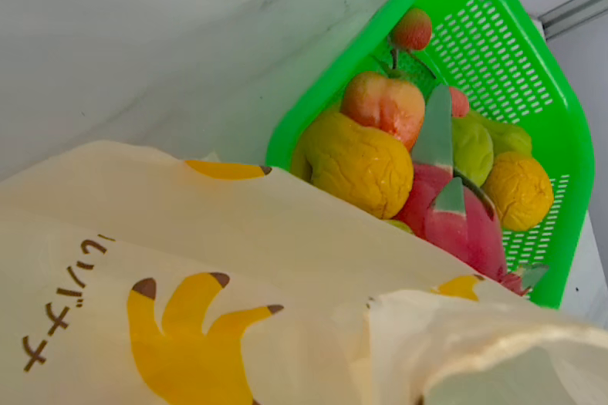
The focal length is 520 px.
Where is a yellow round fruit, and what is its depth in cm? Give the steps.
Location: (519, 187)
Endpoints: (502, 154), (536, 224)
Span in the image = √((536 − 502)² + (224 − 154)²) = 78 px
Real span ≈ 6.6 cm
Depth = focal length × real span / span in the image = 520 × 6.6 / 78 = 44.0 cm
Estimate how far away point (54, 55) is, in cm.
35.0
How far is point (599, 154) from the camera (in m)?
0.747
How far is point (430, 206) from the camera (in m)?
0.343
